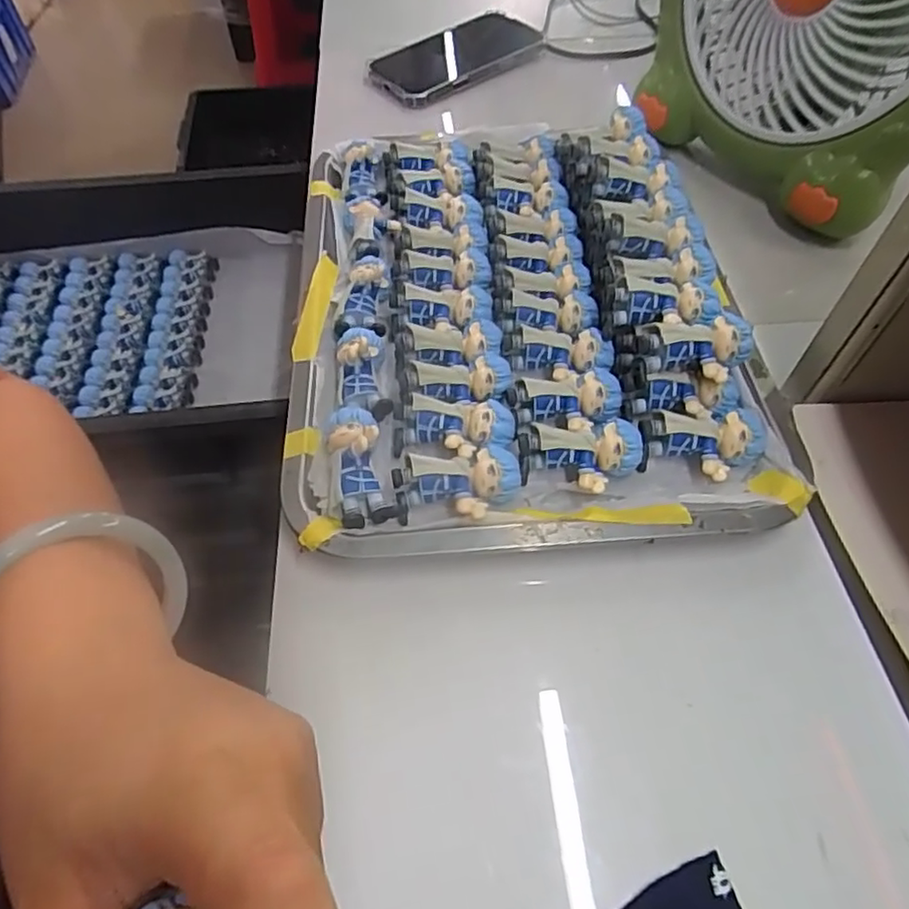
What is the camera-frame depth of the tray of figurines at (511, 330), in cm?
37.2
